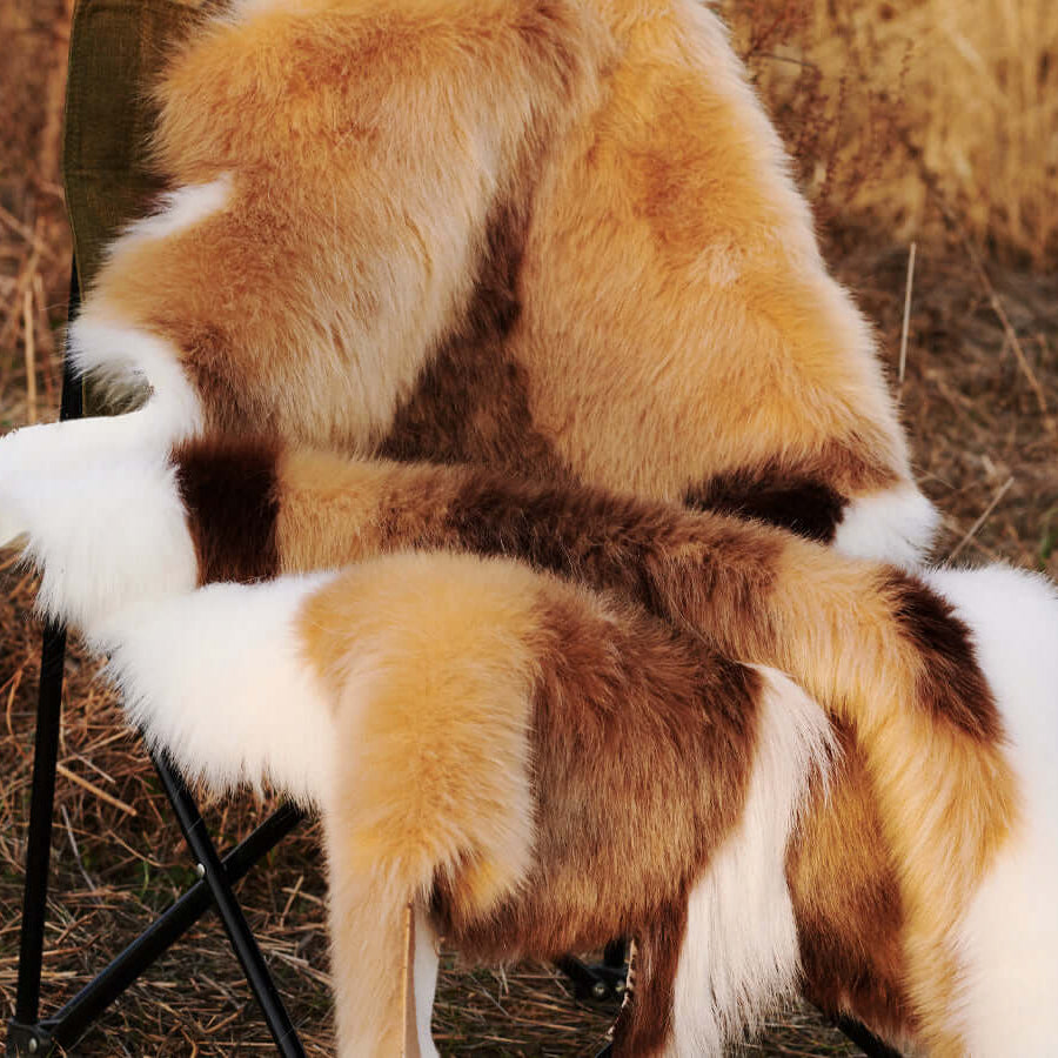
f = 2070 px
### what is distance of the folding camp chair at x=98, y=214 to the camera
1.55 metres.

